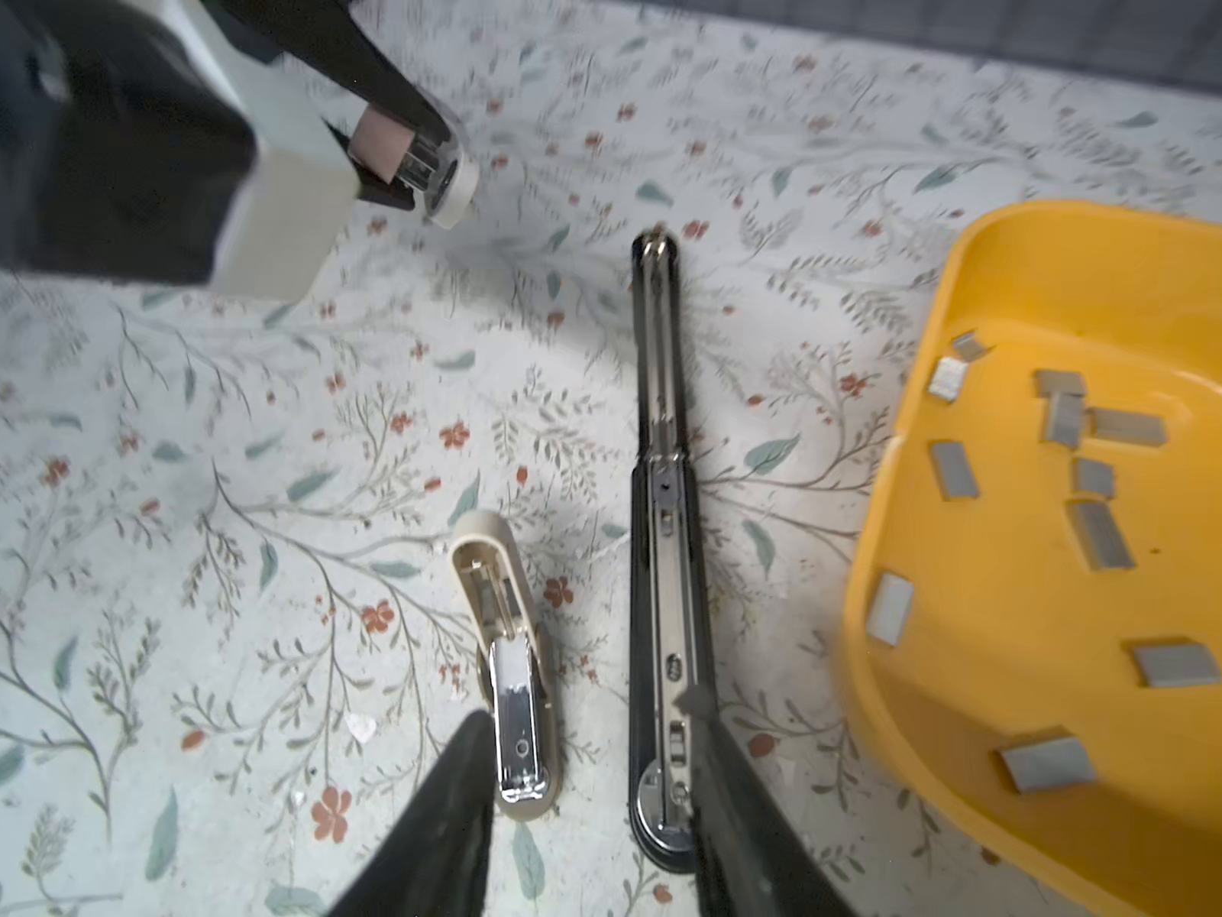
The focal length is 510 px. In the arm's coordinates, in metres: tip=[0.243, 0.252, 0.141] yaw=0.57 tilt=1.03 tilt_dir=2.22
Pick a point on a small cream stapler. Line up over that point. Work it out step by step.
Small cream stapler: pixel (507, 635)
Going straight down, the gripper lands at: (630, 767)
Error right in the picture ~ -0.047 m
Error up in the picture ~ 0.045 m
Picture right, in the arm's axes = (cos(yaw), sin(yaw)) = (cos(0.57), sin(0.57)) = (0.842, 0.540)
Picture up, in the arm's axes = (-sin(yaw), cos(yaw)) = (-0.540, 0.842)
Move = error right * picture right + error up * picture up = -0.047 * (0.842, 0.540) + 0.045 * (-0.540, 0.842) = (-0.064, 0.013) m
New position = tip + move = (0.243, 0.252) + (-0.064, 0.013) = (0.179, 0.265) m
Distance to move = sqrt((-0.064)**2 + 0.013**2) = 0.065 m
Lined up already (within 0.02 m)? 0.065 >= 0.02, so no
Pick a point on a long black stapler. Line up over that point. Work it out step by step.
Long black stapler: pixel (661, 516)
Going straight down, the gripper lands at: (630, 767)
Error right in the picture ~ 0.019 m
Error up in the picture ~ 0.087 m
Picture right, in the arm's axes = (cos(yaw), sin(yaw)) = (cos(0.57), sin(0.57)) = (0.842, 0.540)
Picture up, in the arm's axes = (-sin(yaw), cos(yaw)) = (-0.540, 0.842)
Move = error right * picture right + error up * picture up = 0.019 * (0.842, 0.540) + 0.087 * (-0.540, 0.842) = (-0.031, 0.084) m
New position = tip + move = (0.243, 0.252) + (-0.031, 0.084) = (0.212, 0.336) m
Distance to move = sqrt((-0.031)**2 + 0.084**2) = 0.090 m
Lined up already (within 0.02 m)? 0.090 >= 0.02, so no
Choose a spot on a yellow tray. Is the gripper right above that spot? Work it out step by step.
Yellow tray: pixel (1015, 571)
Going straight down, the gripper lands at: (630, 767)
Error right in the picture ~ 0.165 m
Error up in the picture ~ 0.065 m
Picture right, in the arm's axes = (cos(yaw), sin(yaw)) = (cos(0.57), sin(0.57)) = (0.842, 0.540)
Picture up, in the arm's axes = (-sin(yaw), cos(yaw)) = (-0.540, 0.842)
Move = error right * picture right + error up * picture up = 0.165 * (0.842, 0.540) + 0.065 * (-0.540, 0.842) = (0.104, 0.144) m
New position = tip + move = (0.243, 0.252) + (0.104, 0.144) = (0.347, 0.396) m
Distance to move = sqrt(0.104**2 + 0.144**2) = 0.178 m
Lined up (within 0.02 m)? 0.178 >= 0.02, so no
